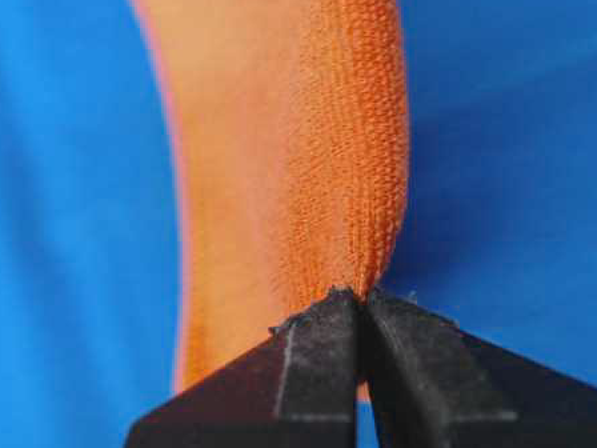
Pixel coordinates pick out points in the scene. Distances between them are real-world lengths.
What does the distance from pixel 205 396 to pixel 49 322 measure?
0.229 m

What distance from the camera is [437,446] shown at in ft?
0.316

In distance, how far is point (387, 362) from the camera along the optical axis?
123 millimetres

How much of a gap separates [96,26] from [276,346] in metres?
0.245

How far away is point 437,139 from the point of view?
30.3 cm

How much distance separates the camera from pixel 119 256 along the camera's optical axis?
1.006 feet

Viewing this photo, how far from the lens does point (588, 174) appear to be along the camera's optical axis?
0.956ft

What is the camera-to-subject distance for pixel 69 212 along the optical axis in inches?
12.39

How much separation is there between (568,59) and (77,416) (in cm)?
20.9

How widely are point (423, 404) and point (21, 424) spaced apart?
232 mm

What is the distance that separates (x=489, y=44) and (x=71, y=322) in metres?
0.177

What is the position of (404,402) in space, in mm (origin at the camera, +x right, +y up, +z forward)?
(14, -23, 113)

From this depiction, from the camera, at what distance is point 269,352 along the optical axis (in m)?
0.110

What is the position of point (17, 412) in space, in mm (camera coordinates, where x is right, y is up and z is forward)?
(-98, -66, 300)

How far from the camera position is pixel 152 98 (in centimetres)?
31.6

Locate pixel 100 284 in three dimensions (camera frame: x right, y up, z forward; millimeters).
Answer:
(-70, -21, 306)

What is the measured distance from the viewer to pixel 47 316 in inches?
12.10

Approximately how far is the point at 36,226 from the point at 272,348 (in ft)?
0.739
